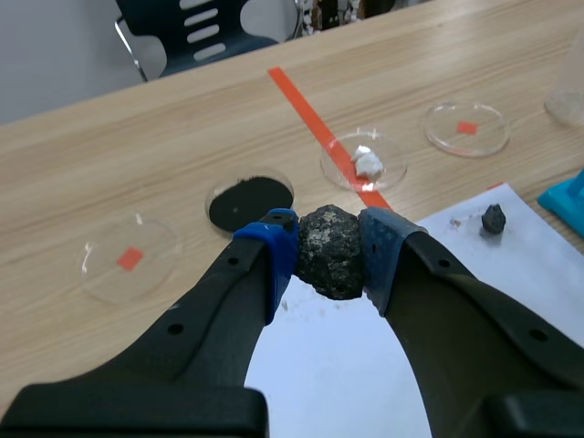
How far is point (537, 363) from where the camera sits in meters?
0.066

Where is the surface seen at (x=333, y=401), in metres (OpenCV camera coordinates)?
(0.027, 0.122, 0.248)

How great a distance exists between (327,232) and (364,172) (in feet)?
0.796

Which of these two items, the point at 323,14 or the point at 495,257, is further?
the point at 323,14

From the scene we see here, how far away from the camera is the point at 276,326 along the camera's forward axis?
0.284 m

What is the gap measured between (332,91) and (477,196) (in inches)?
9.23

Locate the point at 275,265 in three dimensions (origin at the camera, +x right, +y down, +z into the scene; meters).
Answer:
(-0.007, 0.013, 0.120)

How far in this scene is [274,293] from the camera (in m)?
0.125

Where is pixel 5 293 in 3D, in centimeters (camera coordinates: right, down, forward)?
(-26.3, 6.1, 32.2)

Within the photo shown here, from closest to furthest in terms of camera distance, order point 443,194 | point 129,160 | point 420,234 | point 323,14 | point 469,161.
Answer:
1. point 420,234
2. point 443,194
3. point 469,161
4. point 129,160
5. point 323,14

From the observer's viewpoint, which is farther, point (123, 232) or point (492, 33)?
point (492, 33)

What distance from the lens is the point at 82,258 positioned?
339 millimetres

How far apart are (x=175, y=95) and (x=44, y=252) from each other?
269 millimetres

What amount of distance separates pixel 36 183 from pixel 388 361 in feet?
1.383

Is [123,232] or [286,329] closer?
[286,329]

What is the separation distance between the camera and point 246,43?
1.188m

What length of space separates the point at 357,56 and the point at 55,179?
0.433 metres

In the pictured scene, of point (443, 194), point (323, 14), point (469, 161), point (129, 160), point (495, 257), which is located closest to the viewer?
point (495, 257)

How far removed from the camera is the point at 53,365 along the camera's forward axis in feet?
0.915

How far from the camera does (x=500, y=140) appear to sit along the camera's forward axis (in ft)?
1.286

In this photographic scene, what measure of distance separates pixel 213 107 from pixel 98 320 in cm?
30.0

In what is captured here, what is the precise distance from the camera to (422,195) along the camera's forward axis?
35.5 cm

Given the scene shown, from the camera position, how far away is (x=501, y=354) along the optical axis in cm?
7.4
